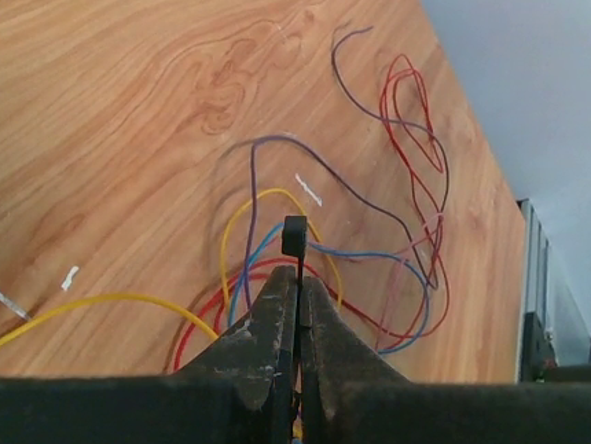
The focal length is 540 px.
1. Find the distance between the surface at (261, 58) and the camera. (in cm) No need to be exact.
Looks like 30 centimeters.
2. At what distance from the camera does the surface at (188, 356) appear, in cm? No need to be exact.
Roughly 21 centimeters.
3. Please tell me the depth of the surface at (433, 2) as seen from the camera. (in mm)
638 millimeters.
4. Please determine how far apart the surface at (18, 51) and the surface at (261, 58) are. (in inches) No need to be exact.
Looks like 6 inches.
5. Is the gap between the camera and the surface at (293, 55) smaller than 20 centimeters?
Nope
